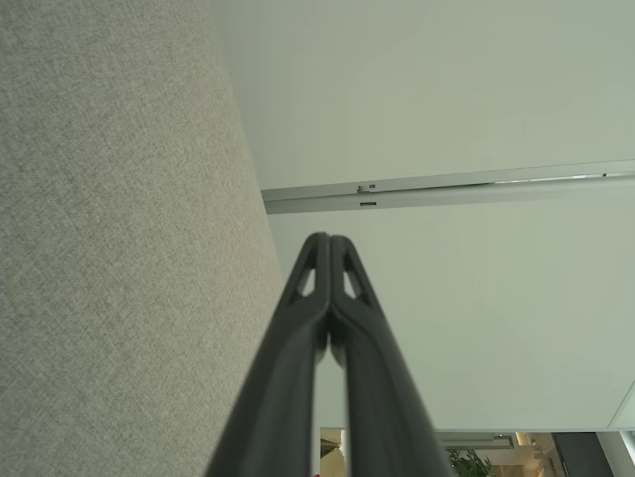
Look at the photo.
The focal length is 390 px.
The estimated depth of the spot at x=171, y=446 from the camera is 9.2 inches.
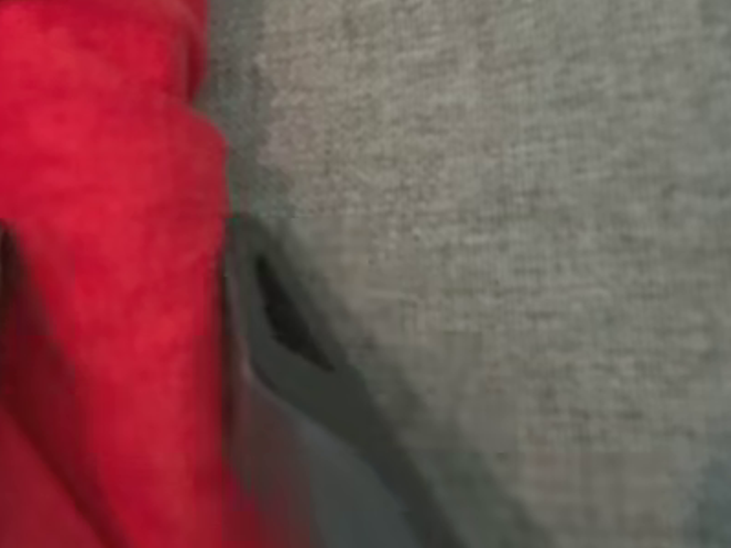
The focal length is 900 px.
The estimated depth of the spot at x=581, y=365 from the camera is 3.6 inches.
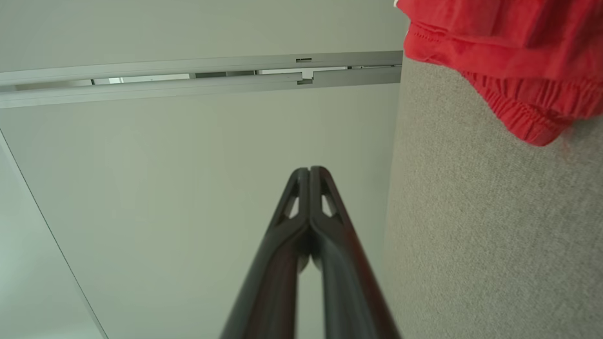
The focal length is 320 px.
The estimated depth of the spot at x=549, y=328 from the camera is 7.4 inches.
